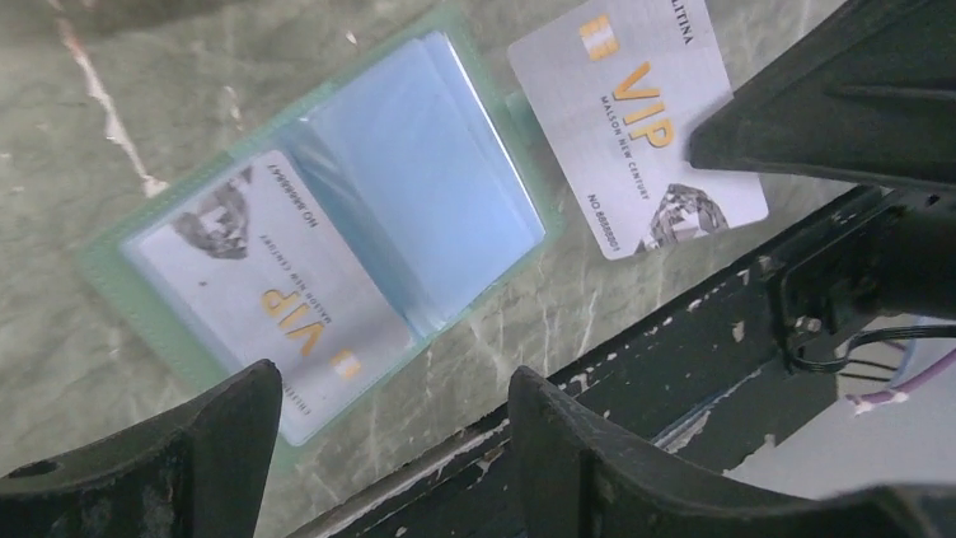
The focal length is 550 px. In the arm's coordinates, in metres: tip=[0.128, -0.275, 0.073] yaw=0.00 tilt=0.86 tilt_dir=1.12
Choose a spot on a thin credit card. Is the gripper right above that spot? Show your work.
Thin credit card: pixel (621, 73)
Spot straight below the gripper: (330, 337)
Error right in the image ≈ 0.070 m
Error up in the image ≈ 0.085 m
Image right, in the arm's axes = (cos(yaw), sin(yaw)) = (cos(0.00), sin(0.00)) = (1.000, 0.000)
Image up, in the arm's axes = (-sin(yaw), cos(yaw)) = (0.000, 1.000)
Move = error right · image right + error up · image up = 0.070 · (1.000, 0.000) + 0.085 · (0.000, 1.000) = (0.070, 0.085) m
Goal = tip + move = (0.128, -0.275) + (0.070, 0.085) = (0.198, -0.190) m
Distance to move = √(0.070² + 0.085²) = 0.110 m
Lined up (within 0.02 m)? 0.110 ≥ 0.02, so no
